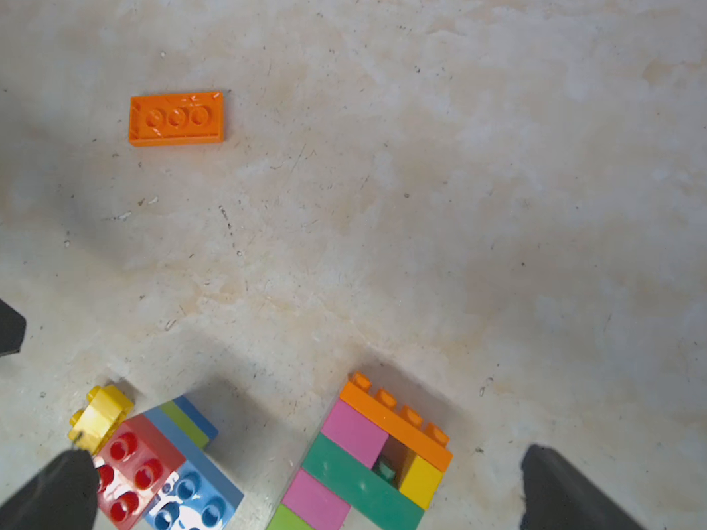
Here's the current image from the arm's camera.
Q: Would going 39 cm forward take the gripper's fingertips beyond the orange brick near (166,118)? True or false?
A: True
Q: Left or right in the image: which way should the orange brick near (166,118) be moved to line up with the gripper?
A: Right
Q: What is the camera-frame offset (left/right, up/down, forward/back) of the yellow brick near (422,477) relative to the orange brick near (166,118)? Answer in centimeters.
A: 15.3 cm right, 18.1 cm down, 7.8 cm back
